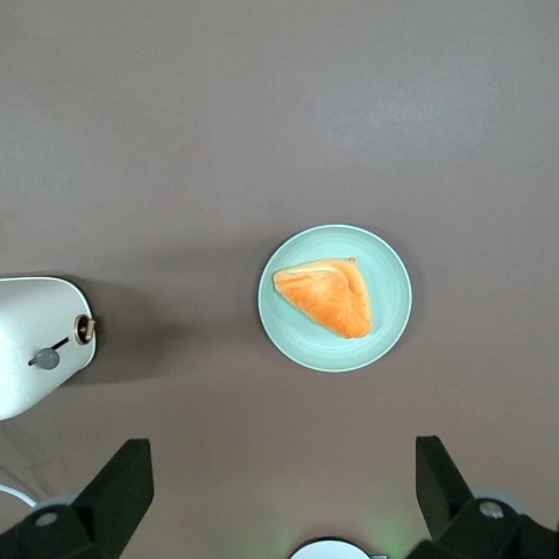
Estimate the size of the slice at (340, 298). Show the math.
Physical span ≈ 9.8 cm
Edge pixels: (294, 305), (368, 294)
Apparent span = √((368 − 294)² + (305 − 294)²) = 75 px
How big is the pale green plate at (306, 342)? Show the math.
Physical span ≈ 20.0 cm
Edge pixels: (259, 298), (411, 298)
Apparent span = 411 − 259 = 152 px
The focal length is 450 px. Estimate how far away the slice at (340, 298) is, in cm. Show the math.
Depth = focal length × physical span ÷ apparent span = 450 × 9.8 ÷ 75 = 58.8 cm
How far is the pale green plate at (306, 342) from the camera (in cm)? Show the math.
Depth = focal length × physical span ÷ apparent span = 450 × 20.0 ÷ 152 = 59.2 cm
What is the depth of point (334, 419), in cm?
64.8
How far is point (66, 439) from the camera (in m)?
0.66
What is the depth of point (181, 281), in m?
0.60
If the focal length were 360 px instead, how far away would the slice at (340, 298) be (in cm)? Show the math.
Depth = focal length × physical span ÷ apparent span = 360 × 9.8 ÷ 75 = 47.0 cm
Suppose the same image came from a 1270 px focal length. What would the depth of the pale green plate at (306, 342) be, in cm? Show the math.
Depth = focal length × physical span ÷ apparent span = 1270 × 20.0 ÷ 152 = 167.1 cm
